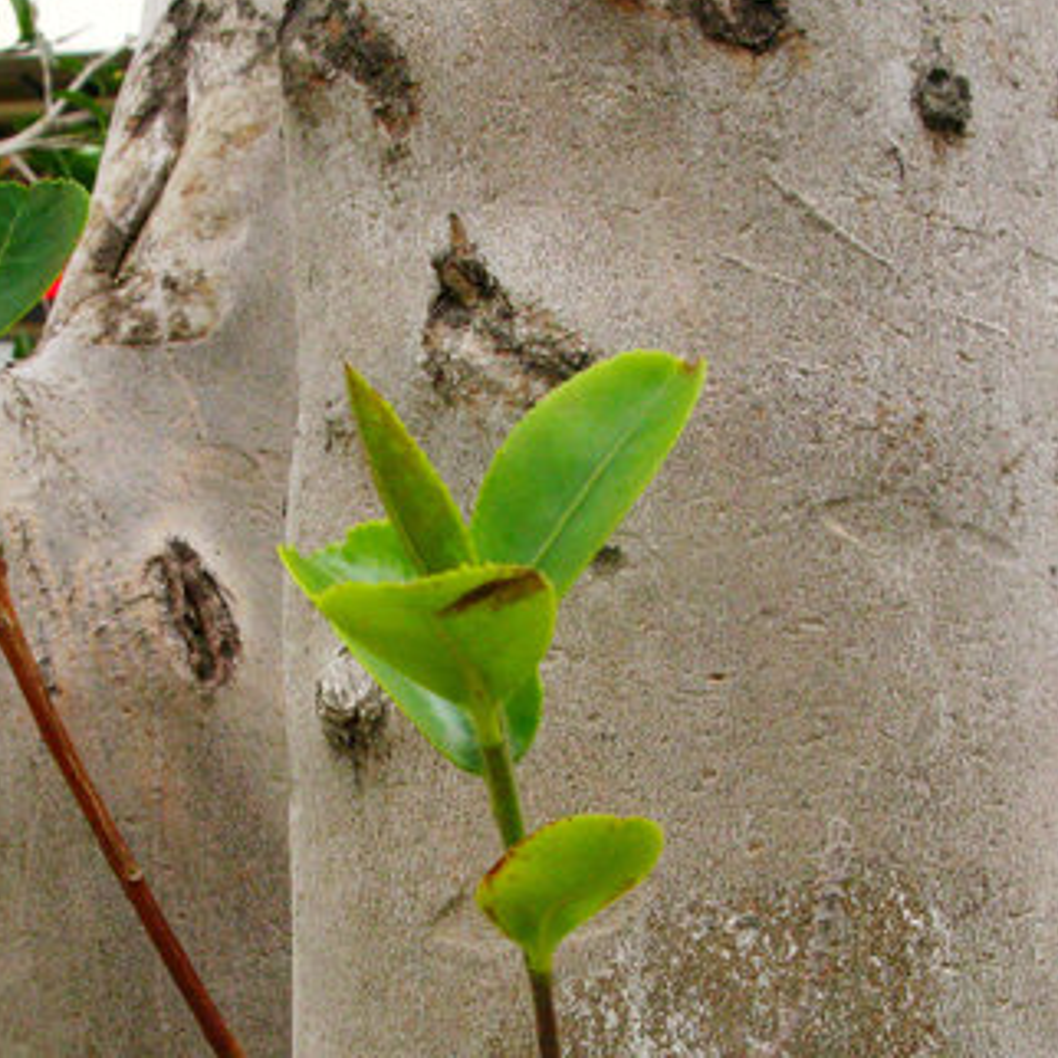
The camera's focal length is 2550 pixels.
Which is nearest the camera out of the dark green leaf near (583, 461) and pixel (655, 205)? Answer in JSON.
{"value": "dark green leaf near (583, 461)"}

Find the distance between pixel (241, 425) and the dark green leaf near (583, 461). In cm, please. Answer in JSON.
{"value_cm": 41.8}

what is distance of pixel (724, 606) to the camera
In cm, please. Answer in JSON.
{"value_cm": 58.4}

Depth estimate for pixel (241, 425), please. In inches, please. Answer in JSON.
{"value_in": 34.4}

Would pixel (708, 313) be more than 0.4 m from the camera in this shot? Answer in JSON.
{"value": true}

